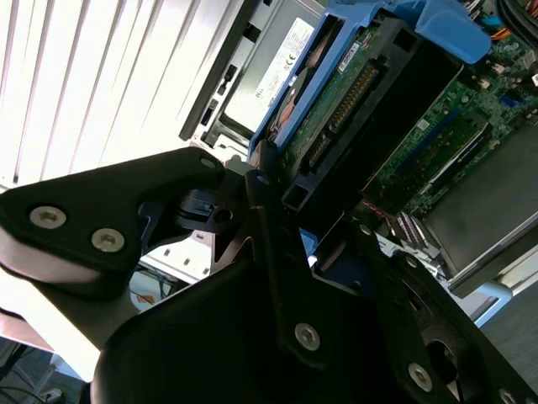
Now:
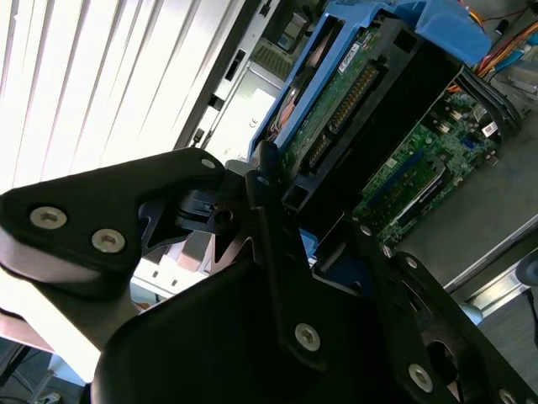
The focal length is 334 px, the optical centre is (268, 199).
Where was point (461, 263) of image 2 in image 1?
[505, 226]
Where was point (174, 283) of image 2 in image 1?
[186, 262]
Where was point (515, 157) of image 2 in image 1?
out of view
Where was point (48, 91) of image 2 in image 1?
[57, 48]
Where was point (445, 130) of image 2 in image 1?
[486, 85]
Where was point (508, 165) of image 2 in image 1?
out of view
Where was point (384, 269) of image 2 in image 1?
on the gripper
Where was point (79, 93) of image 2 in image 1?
[90, 50]
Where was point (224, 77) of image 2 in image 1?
[262, 0]
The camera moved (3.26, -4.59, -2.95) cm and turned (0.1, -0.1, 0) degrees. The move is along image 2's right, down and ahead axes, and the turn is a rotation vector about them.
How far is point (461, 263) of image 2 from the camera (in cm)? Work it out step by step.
In image 1: (505, 226)
Lens distortion: small
Without the rotation = (505, 226) rotated by (-0.1, 0.1, 0) degrees = (506, 227)
Parallax in x = 506 - 461 = 45 px
Pixels from centre = 506 - 268 = 238 px
Depth = (focal length · move right - pixels from centre · move ahead) / parallax = (334 · 3.26 - 238 · (-2.95)) / 45 = (1088.84 - (-702.1)) / 45 = 1790.94 / 45 = 39.8 cm
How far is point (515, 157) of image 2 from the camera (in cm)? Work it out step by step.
In image 1: out of view, so can't triangulate
Depth by eye ≈ 40.9 cm
